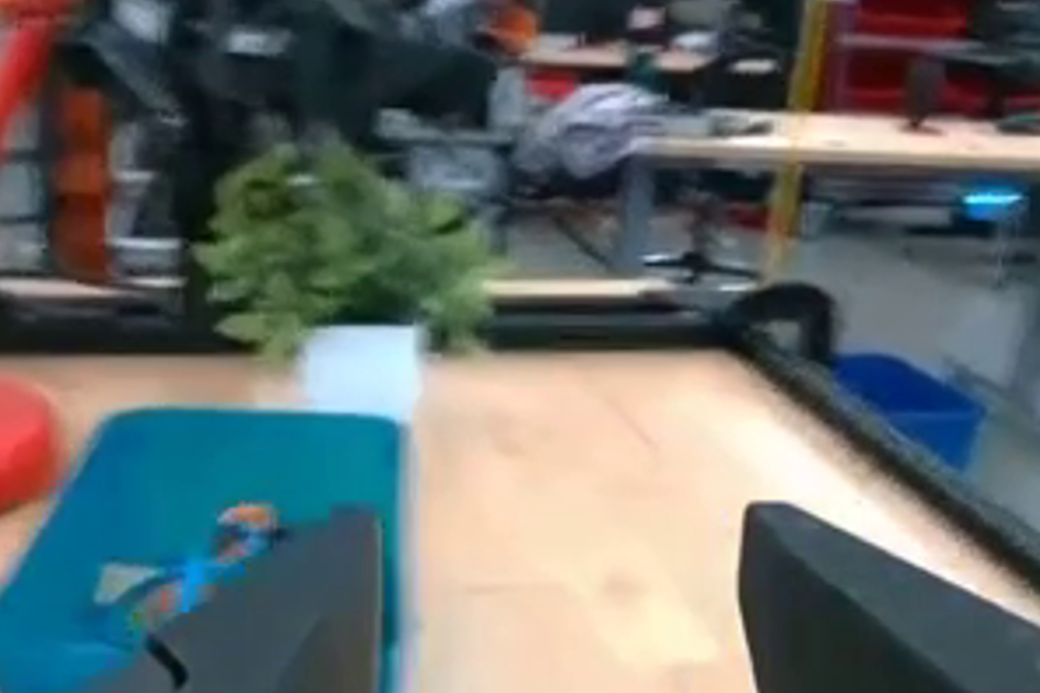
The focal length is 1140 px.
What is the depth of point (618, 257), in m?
2.877
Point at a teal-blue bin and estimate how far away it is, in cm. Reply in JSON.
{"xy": [180, 463], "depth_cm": 49.3}
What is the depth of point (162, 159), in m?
0.686
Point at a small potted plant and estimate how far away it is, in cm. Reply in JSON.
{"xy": [344, 260], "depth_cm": 57.7}
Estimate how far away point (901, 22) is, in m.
4.334
